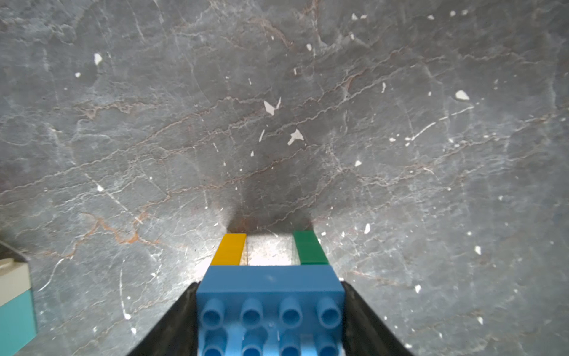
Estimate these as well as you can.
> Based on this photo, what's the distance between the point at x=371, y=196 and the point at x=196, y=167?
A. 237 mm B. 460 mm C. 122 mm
C. 122 mm
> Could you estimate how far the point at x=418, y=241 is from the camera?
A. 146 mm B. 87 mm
A. 146 mm
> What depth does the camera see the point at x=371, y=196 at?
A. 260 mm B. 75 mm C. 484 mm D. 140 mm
D. 140 mm
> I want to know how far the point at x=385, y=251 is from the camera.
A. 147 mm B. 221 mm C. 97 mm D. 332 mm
A. 147 mm
